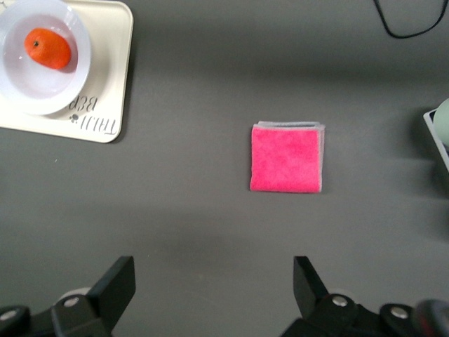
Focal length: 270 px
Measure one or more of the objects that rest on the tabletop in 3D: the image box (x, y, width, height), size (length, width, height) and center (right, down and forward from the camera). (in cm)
pink cloth: [250, 122, 75, 71]; [11.9, 11.8, 1.9]; [10.8, -1.9, 47.2] cm

